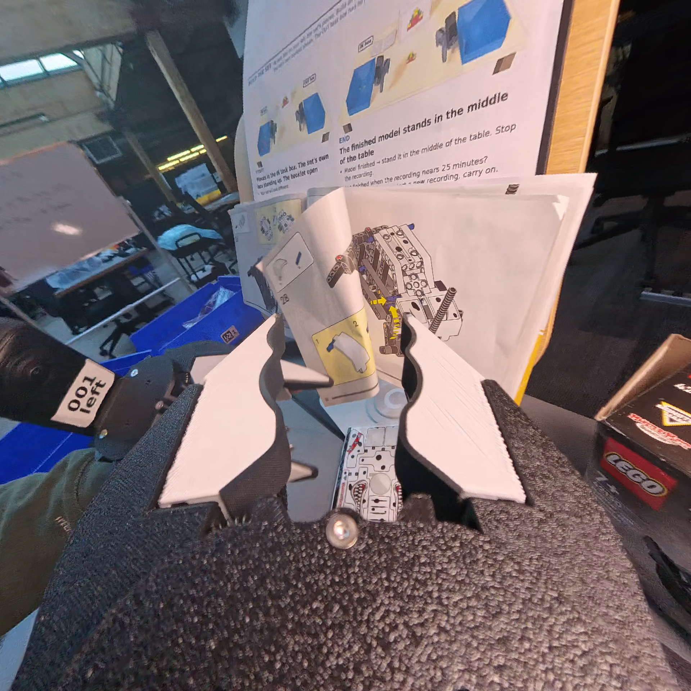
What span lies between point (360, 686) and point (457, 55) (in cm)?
23.2

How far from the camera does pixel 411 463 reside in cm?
7.1

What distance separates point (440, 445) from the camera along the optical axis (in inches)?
2.83

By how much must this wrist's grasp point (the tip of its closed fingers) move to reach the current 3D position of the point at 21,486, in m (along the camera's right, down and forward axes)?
(-0.298, 0.144, 0.115)

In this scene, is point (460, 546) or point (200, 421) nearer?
point (460, 546)

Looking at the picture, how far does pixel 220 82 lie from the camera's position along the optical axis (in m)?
4.933

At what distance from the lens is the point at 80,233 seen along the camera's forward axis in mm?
1962

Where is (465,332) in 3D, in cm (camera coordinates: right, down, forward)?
(7.5, -0.8, 18.1)

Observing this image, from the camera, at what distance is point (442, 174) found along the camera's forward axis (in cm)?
17.0

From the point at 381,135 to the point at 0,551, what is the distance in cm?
43.4

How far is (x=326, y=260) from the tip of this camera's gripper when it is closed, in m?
0.040

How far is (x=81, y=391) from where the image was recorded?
0.184 m

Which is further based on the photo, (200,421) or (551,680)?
(200,421)

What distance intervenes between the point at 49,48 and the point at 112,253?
3181mm

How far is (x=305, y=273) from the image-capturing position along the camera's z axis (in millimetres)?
178

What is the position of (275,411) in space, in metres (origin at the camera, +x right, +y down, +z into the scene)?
(-0.020, 0.019, 0.081)

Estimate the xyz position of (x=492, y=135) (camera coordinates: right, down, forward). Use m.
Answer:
(0.075, -0.107, 0.148)

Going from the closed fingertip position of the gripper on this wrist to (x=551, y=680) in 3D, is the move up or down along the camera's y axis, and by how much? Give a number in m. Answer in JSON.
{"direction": "down", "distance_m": 0.058}

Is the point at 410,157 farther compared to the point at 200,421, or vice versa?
the point at 410,157

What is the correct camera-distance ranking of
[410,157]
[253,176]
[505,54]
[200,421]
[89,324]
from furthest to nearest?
[89,324]
[253,176]
[410,157]
[505,54]
[200,421]

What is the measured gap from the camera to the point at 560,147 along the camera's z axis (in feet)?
0.437

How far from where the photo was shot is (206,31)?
14.777ft

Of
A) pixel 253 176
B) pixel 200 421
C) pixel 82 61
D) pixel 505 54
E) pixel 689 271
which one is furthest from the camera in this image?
pixel 82 61

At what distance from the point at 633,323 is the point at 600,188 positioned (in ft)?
1.892

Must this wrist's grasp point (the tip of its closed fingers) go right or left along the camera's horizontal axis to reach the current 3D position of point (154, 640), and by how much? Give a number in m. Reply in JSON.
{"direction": "left", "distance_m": 0.026}

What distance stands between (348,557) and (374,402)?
355 mm

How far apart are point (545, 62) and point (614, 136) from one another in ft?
6.408
